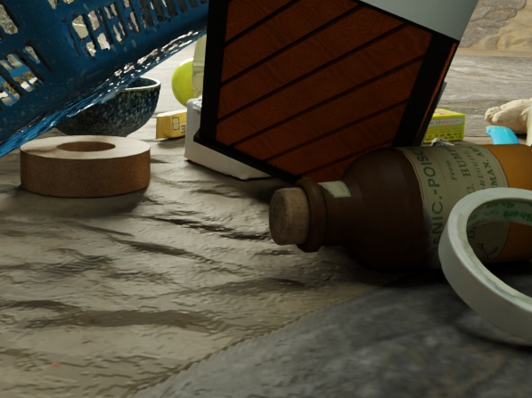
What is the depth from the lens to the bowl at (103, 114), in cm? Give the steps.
Opposite edges: (63, 134), (158, 81)
Real size across the view ~ 10.1 cm
Apparent size = sqrt((158 - 63)**2 + (134 - 81)**2) = 109 px
Focal length ~ 820 px
Distance from the camera = focal length * real size / apparent size = 820 * 10.1 / 109 = 76.0 cm
